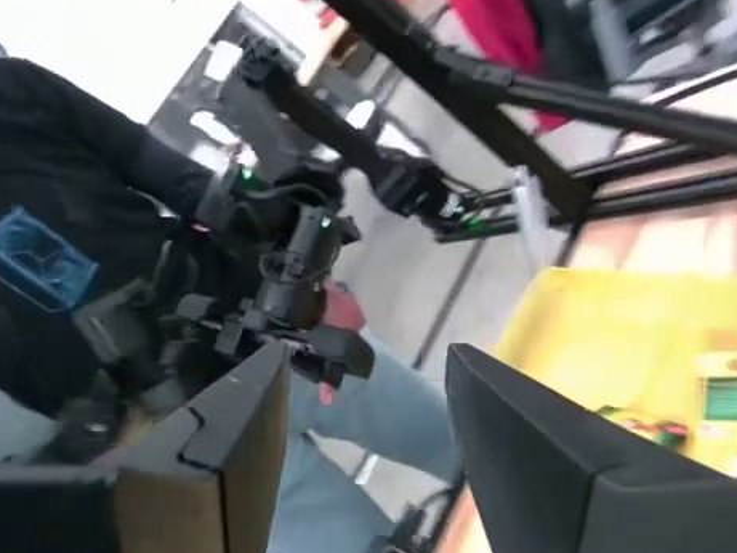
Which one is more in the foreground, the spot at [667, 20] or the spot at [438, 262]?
spot at [667, 20]
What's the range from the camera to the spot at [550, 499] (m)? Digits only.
0.07
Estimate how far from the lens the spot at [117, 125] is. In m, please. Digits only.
0.61
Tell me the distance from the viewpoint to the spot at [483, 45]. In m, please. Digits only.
1.49
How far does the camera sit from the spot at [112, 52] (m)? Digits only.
3.06
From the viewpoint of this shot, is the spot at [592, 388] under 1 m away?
Yes
